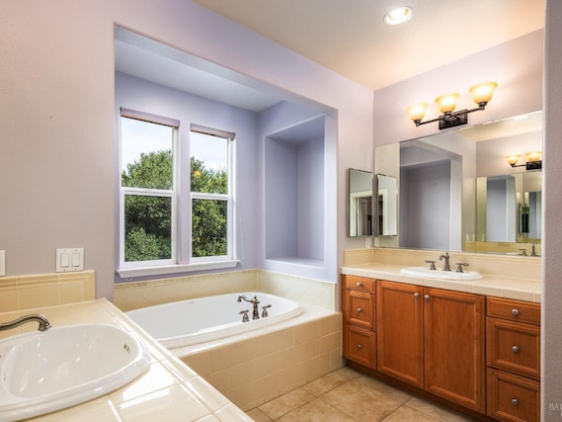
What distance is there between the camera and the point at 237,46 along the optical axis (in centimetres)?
214

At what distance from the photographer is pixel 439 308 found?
2.21 metres

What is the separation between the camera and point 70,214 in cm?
147

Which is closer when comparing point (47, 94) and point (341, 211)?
point (47, 94)

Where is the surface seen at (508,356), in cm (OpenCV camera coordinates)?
(136, 87, 190)

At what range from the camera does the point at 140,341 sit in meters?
1.02

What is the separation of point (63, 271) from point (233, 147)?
2399mm

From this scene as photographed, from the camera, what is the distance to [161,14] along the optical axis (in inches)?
70.5

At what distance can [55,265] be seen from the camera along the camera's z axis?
1.42m

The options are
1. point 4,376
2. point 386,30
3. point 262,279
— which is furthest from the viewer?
point 262,279

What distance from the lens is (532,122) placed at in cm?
229

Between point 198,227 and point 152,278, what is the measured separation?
0.71 meters

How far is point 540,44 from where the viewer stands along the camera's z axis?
2.21 m

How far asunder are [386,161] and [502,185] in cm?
97

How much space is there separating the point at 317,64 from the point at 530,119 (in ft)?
5.42

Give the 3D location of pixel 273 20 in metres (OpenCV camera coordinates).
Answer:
(-0.06, -1.31, 2.10)

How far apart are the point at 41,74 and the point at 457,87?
292 cm

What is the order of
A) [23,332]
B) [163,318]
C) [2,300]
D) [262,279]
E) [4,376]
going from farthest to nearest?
1. [262,279]
2. [163,318]
3. [2,300]
4. [23,332]
5. [4,376]

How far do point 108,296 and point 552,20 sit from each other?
7.87 ft

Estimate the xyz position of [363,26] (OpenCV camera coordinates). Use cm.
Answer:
(58, -129, 217)

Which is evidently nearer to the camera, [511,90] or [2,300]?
[2,300]

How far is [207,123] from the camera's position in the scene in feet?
10.8

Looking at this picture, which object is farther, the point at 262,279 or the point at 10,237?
the point at 262,279
